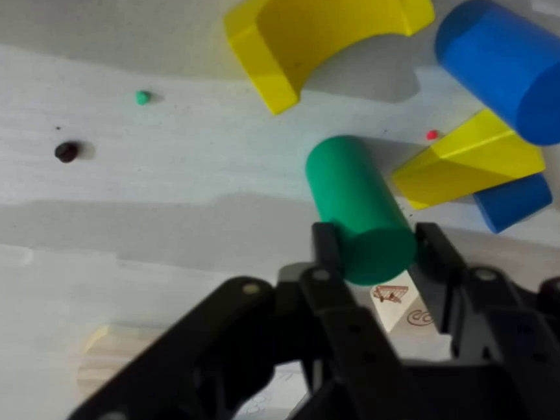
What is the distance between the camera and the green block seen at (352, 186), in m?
0.171
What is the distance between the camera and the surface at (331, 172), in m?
0.182
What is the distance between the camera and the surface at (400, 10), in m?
0.147
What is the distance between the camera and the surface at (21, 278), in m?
0.217
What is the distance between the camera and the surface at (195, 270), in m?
0.232
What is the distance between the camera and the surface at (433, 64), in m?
0.188
